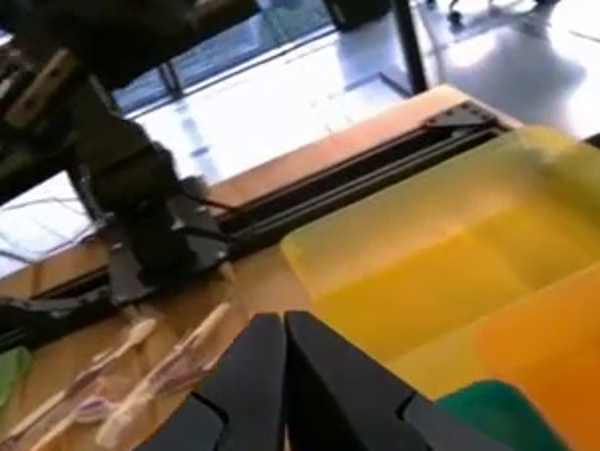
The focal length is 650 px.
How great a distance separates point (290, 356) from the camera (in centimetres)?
8.7

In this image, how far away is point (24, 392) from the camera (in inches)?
23.08

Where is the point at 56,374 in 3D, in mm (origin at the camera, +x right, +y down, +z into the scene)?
(-233, 142, 596)

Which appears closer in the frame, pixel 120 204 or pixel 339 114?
pixel 120 204

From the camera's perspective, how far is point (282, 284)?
614mm

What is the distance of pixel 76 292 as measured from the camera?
2.281ft

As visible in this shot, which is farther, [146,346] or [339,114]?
[339,114]

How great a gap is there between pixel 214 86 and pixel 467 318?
3349 millimetres

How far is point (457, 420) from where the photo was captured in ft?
0.230

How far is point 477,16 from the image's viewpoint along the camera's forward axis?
3351 mm

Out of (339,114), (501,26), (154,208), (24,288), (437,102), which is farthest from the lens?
(501,26)

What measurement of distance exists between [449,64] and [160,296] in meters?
2.613

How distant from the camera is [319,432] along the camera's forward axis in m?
0.080

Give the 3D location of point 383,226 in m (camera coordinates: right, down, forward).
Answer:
(0.072, 0.001, 0.584)

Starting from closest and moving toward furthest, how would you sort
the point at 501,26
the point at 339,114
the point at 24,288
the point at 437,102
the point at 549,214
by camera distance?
the point at 549,214 → the point at 24,288 → the point at 437,102 → the point at 339,114 → the point at 501,26

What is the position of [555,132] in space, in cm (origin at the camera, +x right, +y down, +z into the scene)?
(22.0, -8.1, 59.0)

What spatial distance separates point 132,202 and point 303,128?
2320 mm

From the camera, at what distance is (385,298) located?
55.7 cm

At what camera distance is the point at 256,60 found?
373.0cm

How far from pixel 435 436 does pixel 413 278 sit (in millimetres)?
508

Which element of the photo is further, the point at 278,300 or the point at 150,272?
the point at 150,272

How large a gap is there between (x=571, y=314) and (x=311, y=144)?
0.444m

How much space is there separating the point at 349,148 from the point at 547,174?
249mm
